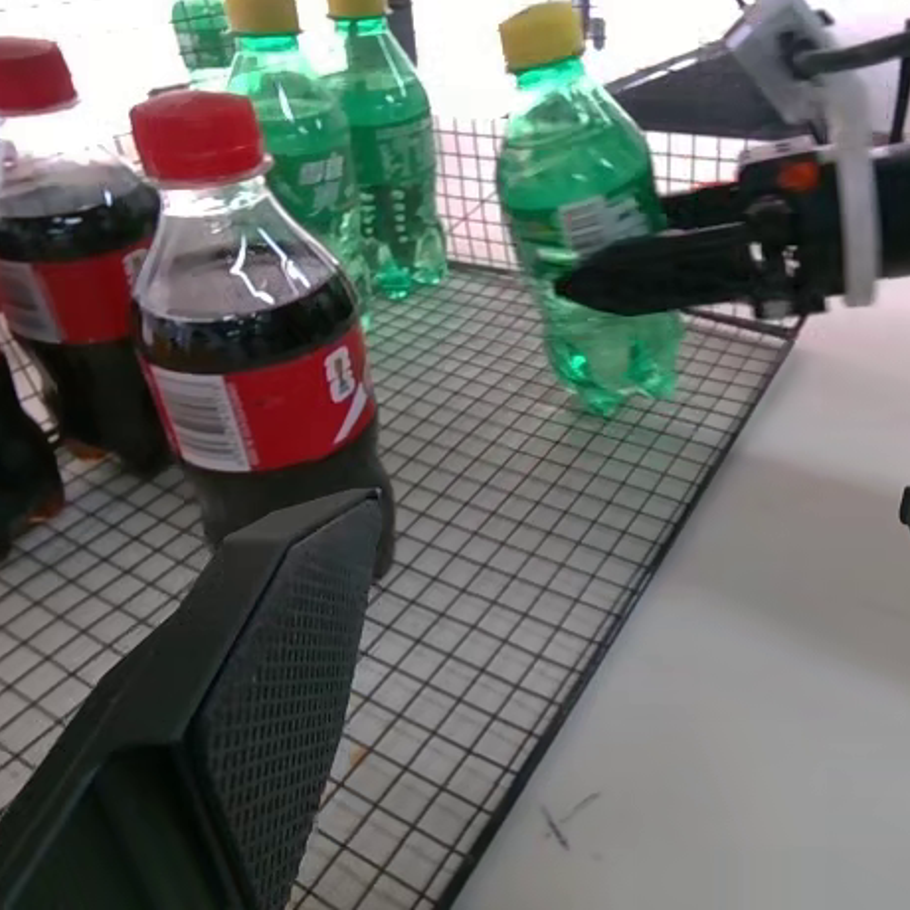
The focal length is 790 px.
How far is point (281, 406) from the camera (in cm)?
21.6
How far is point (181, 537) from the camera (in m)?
0.294
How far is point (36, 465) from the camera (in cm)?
27.5
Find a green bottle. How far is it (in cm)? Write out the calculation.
Location: (588, 210)
Endpoints: (541, 5), (619, 405)
Apparent span = √((619 − 541)² + (405 − 5)²) = 408 px
Physical span ≈ 16.1 cm
Distance from the camera = focal length × physical span / apparent span = 790 × 16.1 / 408 = 31.2 cm
